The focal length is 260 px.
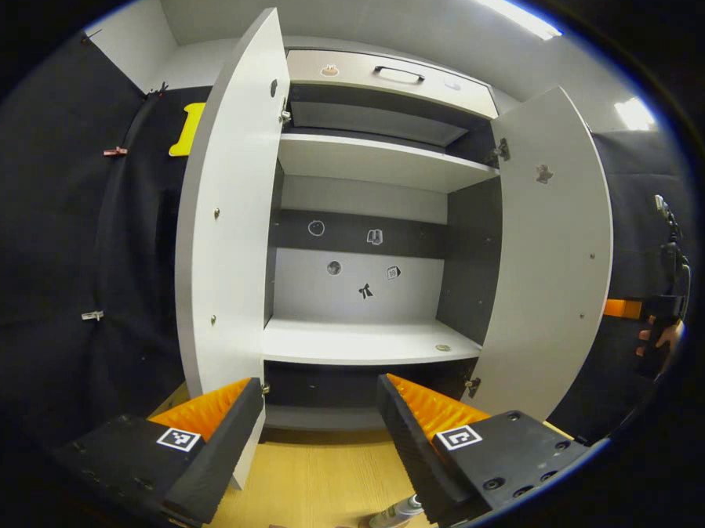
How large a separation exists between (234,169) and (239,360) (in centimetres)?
24.5

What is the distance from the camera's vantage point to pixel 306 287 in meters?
0.685

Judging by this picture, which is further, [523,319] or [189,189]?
[523,319]

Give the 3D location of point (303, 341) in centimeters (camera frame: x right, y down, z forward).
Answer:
(-9.7, 18.1, 48.0)

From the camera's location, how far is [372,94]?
436mm

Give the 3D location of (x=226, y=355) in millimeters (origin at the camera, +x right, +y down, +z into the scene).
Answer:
(-123, 105, 212)

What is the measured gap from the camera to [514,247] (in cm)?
42.7

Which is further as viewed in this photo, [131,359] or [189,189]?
[131,359]

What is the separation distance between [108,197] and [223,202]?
0.891 metres

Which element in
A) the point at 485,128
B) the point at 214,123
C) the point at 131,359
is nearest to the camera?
the point at 214,123

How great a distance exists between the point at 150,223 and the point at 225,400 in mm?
928

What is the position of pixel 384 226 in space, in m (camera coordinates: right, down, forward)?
(0.094, -0.120, 0.708)

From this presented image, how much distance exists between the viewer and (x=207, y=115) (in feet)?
0.437

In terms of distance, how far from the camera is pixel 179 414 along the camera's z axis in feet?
0.248

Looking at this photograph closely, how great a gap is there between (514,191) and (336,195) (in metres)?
0.464

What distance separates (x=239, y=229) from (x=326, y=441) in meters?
0.628

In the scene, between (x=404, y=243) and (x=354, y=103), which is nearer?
(x=354, y=103)

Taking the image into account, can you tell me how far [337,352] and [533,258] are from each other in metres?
0.419

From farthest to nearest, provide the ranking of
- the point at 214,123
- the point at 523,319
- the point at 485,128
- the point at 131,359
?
the point at 131,359, the point at 485,128, the point at 523,319, the point at 214,123

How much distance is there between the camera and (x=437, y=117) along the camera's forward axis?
51.0 centimetres

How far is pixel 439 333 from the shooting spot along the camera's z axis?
607mm

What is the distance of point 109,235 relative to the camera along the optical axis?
589mm

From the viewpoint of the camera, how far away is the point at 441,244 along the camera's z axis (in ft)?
2.440
